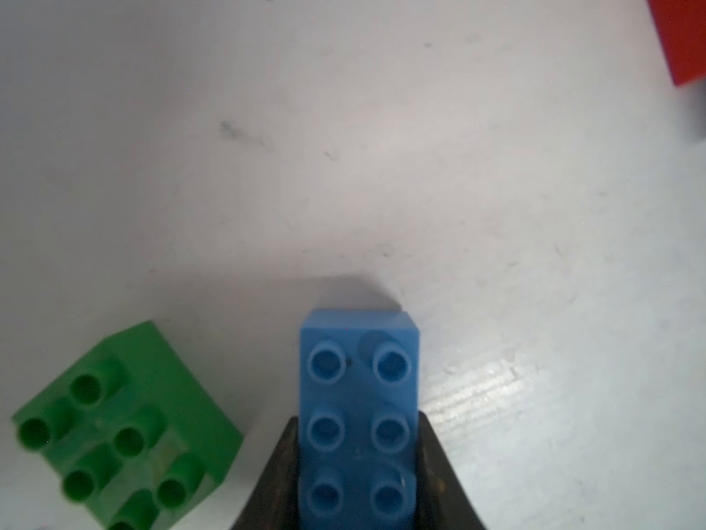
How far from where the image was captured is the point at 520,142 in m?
0.09

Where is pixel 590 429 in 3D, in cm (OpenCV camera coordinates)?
(7.8, 5.1, 10.0)

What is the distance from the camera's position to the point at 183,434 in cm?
8.0

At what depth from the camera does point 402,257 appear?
0.305ft

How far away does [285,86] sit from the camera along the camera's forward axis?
0.09 m

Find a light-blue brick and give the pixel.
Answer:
[358, 362]

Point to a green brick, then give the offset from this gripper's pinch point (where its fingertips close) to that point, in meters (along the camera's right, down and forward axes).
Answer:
(129,426), offset (-0.055, -0.010, -0.021)

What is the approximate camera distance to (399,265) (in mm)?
93

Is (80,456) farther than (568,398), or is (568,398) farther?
(568,398)

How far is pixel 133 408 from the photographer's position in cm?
7.7

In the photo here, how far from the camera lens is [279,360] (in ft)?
0.31

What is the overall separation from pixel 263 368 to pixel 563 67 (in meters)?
0.13

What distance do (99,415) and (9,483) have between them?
0.06 m

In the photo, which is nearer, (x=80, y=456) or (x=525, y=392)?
(x=80, y=456)

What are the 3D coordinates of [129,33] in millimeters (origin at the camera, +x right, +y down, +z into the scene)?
(-66, -64, 86)

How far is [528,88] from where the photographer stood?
9.0 cm

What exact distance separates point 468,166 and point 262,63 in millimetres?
69

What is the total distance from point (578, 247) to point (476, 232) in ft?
0.11
